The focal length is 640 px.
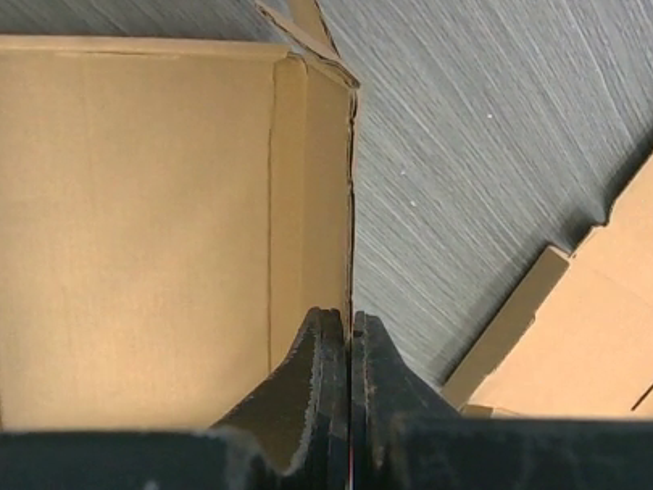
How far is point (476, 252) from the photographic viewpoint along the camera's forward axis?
394 mm

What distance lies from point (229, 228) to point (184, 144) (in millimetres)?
46

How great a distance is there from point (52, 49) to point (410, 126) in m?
0.172

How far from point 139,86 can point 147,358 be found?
5.33 inches

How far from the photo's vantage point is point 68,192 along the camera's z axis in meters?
0.282

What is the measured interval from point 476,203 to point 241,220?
5.74 inches

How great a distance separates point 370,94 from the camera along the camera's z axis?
317 mm

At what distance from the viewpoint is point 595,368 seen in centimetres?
49.9

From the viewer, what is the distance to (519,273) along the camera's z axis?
41.6 centimetres

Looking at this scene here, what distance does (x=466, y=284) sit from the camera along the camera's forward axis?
1.328 ft

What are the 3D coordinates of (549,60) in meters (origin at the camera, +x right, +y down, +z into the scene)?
(0.122, -0.101, 0.341)

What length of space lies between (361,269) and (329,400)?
27.8 cm

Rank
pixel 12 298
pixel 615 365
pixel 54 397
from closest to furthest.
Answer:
pixel 12 298 < pixel 54 397 < pixel 615 365

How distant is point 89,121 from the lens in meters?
0.273

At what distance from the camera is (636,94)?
1.225 feet

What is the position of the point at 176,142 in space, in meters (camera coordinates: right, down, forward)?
(-0.067, -0.045, 0.287)

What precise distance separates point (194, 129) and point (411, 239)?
14.6 centimetres

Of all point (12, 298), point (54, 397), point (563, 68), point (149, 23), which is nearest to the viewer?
point (149, 23)

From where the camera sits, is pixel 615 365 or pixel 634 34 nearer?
pixel 634 34

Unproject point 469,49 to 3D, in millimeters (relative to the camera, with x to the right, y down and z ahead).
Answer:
(74, -100, 322)

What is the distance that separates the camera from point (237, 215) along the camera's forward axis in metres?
0.309

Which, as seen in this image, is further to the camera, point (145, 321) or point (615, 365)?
point (615, 365)

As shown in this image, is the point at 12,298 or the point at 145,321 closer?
the point at 12,298
